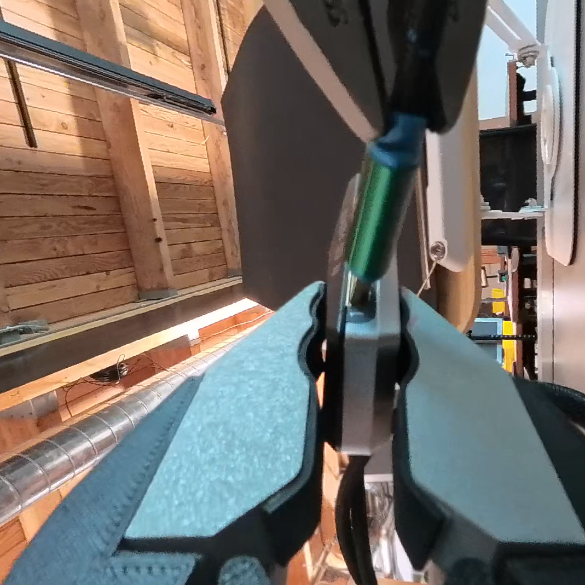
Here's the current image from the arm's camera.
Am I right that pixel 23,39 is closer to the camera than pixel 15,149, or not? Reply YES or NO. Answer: YES
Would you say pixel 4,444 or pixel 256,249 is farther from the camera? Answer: pixel 4,444
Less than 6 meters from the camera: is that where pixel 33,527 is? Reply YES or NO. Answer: YES
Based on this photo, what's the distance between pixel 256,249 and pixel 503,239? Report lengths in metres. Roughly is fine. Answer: about 1.4 meters
